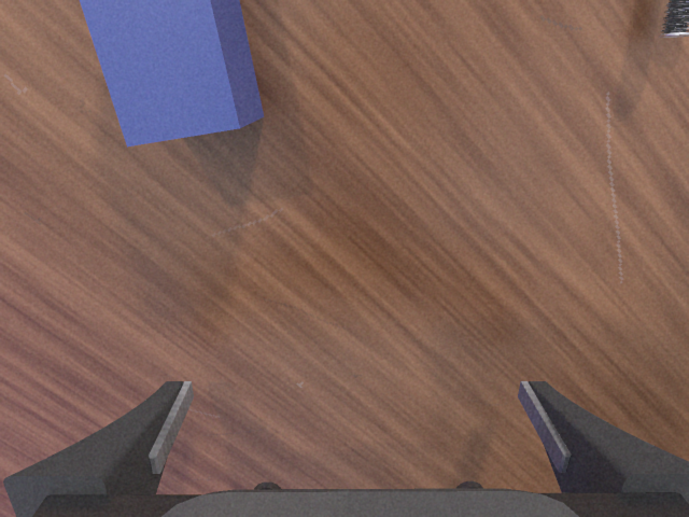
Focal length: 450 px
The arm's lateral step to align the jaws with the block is 3.4 cm left.
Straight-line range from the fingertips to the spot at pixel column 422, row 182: 5.9 cm.
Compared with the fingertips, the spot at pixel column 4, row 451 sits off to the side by 11.8 cm left.
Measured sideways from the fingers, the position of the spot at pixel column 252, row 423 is 3.4 cm left.
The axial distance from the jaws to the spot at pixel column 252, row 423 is 1.4 cm.
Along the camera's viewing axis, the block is 8.2 cm out.
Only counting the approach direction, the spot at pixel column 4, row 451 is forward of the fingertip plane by 1.5 cm.
